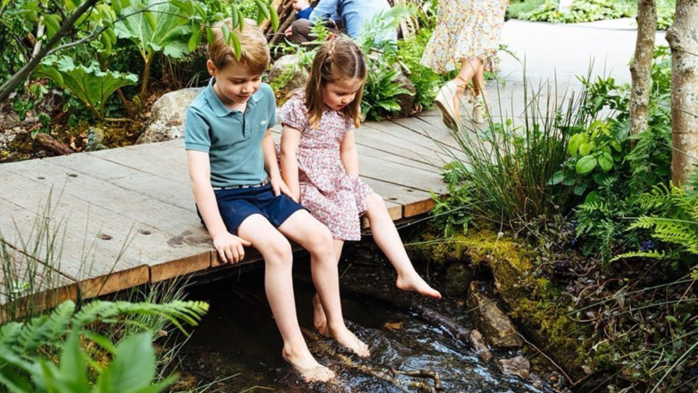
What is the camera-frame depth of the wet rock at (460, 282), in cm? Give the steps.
Edge pixels: (458, 262), (458, 298)
Real size parallel to the image plane ≈ 17.6 cm
Size in pixels = 298 - 262 = 36 px
Focal length ≈ 830 px
Depth = focal length × real size / size in pixels = 830 × 17.6 / 36 = 405.8 cm
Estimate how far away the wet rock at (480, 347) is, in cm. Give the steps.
Edge pixels: (471, 330), (488, 362)
Real size parallel to the image plane ≈ 15.9 cm
Size in pixels = √((488 - 471)² + (362 - 330)²) = 36 px
Depth = focal length × real size / size in pixels = 830 × 15.9 / 36 = 366.6 cm
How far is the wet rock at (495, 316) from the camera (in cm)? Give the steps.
Edge pixels: (470, 282), (514, 348)
Real size parallel to the image plane ≈ 35.2 cm
Size in pixels = √((514 - 470)² + (348 - 282)²) = 79 px
Depth = focal length × real size / size in pixels = 830 × 35.2 / 79 = 369.8 cm
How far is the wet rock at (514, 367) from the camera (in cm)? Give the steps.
Edge pixels: (499, 365), (530, 365)
Real size parallel to the image plane ≈ 12.8 cm
Size in pixels = 530 - 499 = 31 px
Depth = focal length × real size / size in pixels = 830 × 12.8 / 31 = 342.7 cm
